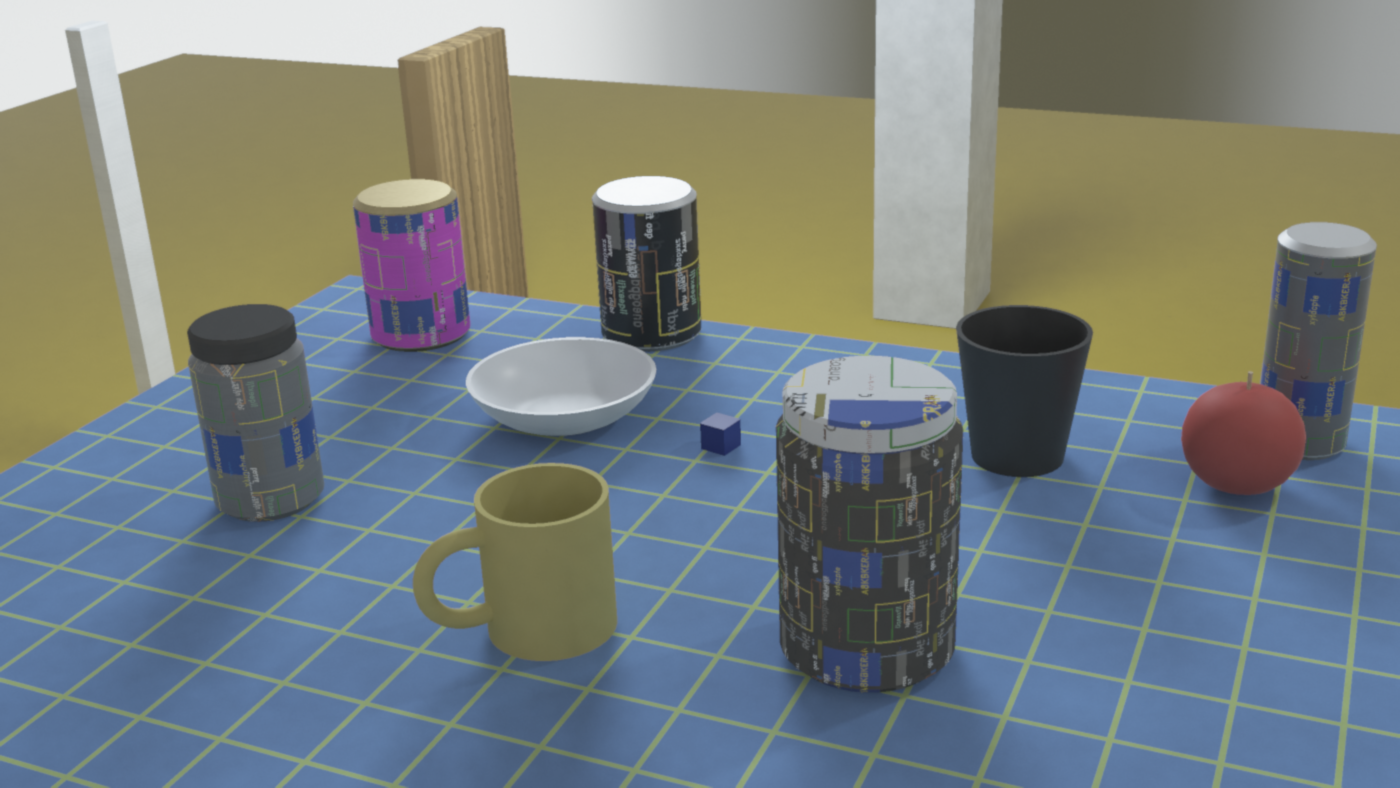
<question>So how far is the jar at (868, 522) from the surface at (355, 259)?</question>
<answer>approximately 3570 millimetres</answer>
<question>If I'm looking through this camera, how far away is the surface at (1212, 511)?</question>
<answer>approximately 886 millimetres</answer>
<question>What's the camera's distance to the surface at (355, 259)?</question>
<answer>approximately 4105 millimetres</answer>
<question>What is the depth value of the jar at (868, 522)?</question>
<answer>approximately 696 millimetres</answer>
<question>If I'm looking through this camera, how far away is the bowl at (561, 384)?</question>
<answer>approximately 1064 millimetres</answer>
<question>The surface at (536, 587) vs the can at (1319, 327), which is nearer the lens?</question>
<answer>the surface at (536, 587)</answer>
